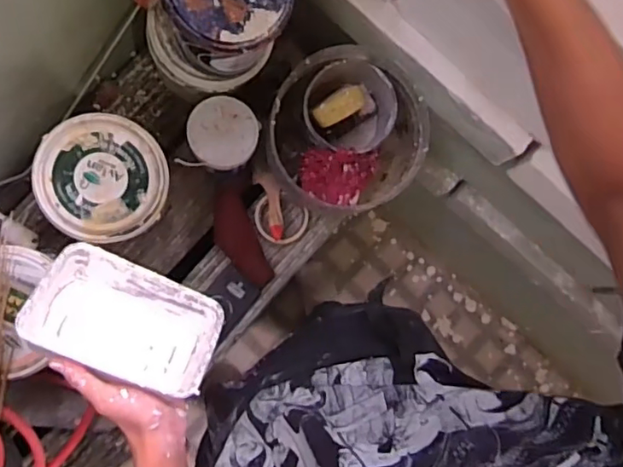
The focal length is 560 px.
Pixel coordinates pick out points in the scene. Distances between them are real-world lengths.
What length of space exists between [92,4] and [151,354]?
0.532 m

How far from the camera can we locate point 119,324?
0.576m

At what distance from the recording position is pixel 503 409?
37.7cm

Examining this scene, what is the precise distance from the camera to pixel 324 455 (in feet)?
1.229

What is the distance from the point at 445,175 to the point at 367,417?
77.0cm

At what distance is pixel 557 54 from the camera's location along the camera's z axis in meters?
0.386

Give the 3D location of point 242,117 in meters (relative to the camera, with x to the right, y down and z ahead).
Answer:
(-0.107, -0.181, 0.875)

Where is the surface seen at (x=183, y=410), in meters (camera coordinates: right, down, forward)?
(-0.124, 0.172, 0.550)

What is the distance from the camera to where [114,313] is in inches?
22.88

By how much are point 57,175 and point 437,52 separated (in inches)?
22.54

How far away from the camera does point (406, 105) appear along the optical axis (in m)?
0.918

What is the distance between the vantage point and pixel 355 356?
55.4cm

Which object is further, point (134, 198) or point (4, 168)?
point (4, 168)

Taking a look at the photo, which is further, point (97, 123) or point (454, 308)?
point (454, 308)

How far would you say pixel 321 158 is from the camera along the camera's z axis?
924 mm

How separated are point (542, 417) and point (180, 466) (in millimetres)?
346

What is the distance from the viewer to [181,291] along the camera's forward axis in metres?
0.587

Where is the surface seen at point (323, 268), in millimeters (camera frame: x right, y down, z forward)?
(34, 96, 1568)

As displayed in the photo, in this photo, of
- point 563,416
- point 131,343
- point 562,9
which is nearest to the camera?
point 563,416

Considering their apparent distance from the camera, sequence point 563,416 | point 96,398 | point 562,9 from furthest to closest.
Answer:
1. point 96,398
2. point 562,9
3. point 563,416

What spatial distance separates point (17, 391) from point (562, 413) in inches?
33.11

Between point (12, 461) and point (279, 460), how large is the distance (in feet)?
2.245

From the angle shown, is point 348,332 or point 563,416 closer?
point 563,416
